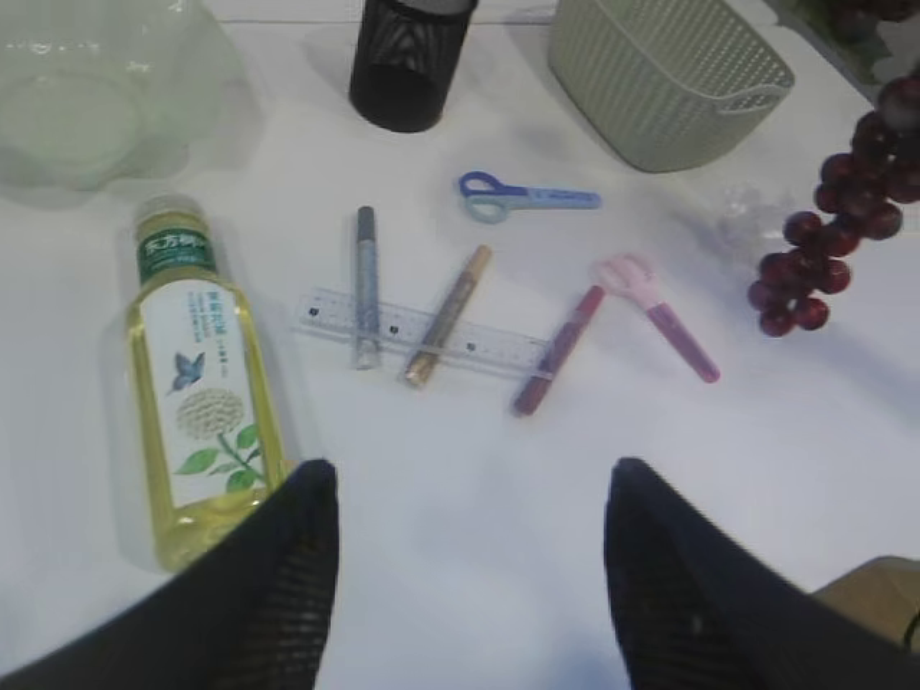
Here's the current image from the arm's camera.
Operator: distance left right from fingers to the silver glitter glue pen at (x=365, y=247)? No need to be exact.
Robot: 0.07 m to the left.
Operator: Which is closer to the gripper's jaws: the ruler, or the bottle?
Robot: The bottle.
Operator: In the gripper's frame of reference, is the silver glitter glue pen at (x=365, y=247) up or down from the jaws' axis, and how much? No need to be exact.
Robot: 0.05 m down.
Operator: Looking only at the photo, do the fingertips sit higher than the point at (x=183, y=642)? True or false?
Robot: True.
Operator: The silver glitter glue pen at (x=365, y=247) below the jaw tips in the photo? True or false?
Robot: False.
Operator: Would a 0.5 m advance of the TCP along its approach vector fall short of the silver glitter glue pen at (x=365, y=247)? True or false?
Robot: False.
